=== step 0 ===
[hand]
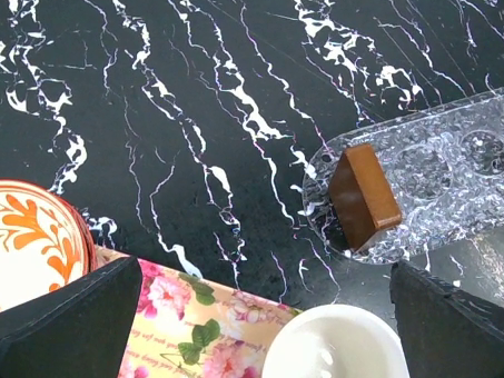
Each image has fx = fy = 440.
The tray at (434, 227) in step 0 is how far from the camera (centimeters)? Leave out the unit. 28.5
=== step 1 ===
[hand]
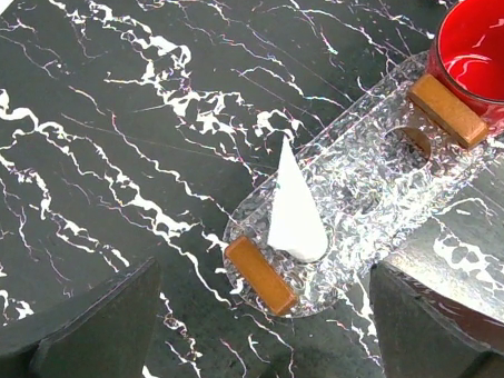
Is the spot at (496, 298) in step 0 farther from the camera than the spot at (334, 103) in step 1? No
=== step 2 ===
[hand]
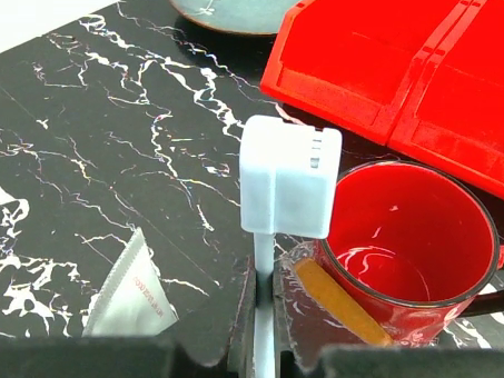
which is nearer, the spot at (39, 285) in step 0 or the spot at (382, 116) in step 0 spot at (39, 285) in step 0
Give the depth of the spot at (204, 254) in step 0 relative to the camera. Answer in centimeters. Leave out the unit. 34.7
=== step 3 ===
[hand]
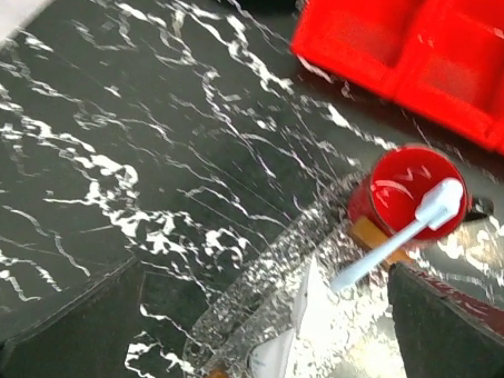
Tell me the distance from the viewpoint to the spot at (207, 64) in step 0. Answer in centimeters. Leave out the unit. 40.4
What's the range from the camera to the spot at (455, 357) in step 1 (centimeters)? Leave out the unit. 8.0
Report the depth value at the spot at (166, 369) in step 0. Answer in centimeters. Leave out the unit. 31.3
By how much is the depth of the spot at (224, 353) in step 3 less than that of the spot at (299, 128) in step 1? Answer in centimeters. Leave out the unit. 6.1
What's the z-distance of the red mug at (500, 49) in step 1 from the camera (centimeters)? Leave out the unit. 34.3
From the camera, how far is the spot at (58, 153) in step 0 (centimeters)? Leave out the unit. 37.6
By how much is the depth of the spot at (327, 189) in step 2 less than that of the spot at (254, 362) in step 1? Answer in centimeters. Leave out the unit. 26.0
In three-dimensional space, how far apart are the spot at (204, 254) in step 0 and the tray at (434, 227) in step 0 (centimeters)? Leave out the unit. 17.4
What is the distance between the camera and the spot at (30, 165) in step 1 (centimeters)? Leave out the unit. 44.0
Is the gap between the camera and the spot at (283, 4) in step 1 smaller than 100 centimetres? Yes
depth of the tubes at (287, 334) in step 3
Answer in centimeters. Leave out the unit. 24.9
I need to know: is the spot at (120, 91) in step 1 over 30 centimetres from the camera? Yes
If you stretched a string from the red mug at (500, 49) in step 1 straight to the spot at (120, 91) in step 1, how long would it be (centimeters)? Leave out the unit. 34.4
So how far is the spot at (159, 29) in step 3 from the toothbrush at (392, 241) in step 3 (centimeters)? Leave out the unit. 36.1
